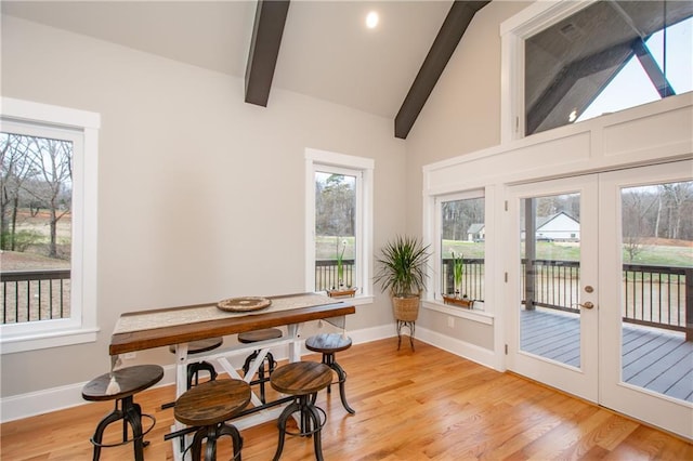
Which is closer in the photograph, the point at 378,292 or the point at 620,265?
the point at 620,265

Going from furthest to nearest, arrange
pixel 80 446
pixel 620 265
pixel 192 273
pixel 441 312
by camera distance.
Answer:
pixel 441 312 > pixel 192 273 > pixel 620 265 > pixel 80 446

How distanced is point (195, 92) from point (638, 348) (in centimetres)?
457

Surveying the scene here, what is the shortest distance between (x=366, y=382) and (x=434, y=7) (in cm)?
414

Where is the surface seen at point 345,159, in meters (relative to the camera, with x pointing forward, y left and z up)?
(4.09, 0.01, 0.94)

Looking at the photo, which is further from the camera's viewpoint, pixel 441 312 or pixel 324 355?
pixel 441 312

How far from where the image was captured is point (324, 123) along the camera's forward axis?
3.93m

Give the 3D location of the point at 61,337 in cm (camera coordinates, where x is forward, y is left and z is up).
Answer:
(258, 240, -90)

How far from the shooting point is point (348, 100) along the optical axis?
4.03m

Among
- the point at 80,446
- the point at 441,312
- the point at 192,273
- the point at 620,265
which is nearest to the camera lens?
the point at 80,446

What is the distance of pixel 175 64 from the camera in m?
3.06

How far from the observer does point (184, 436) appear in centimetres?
201

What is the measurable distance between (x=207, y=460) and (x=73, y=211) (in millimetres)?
2437

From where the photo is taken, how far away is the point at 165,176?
3.00m

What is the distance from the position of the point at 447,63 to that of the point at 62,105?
13.4 ft

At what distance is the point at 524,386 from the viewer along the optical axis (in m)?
2.93

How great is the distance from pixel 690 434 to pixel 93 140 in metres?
5.16

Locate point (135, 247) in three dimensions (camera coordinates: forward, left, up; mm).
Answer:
(2877, 1973, -157)

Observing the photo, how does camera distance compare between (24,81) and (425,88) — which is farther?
(425,88)

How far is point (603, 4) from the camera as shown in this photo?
271 cm

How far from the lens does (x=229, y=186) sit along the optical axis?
10.8 feet

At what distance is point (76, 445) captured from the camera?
2.14m

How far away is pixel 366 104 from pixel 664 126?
297 centimetres
